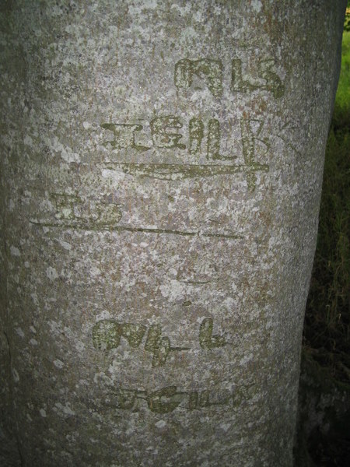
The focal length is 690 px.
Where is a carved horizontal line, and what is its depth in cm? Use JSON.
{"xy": [134, 229], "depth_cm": 98.2}
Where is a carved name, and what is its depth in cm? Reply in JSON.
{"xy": [179, 398], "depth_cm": 105.3}
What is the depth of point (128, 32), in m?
0.93
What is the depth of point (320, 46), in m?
1.02
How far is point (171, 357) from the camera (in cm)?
103.5
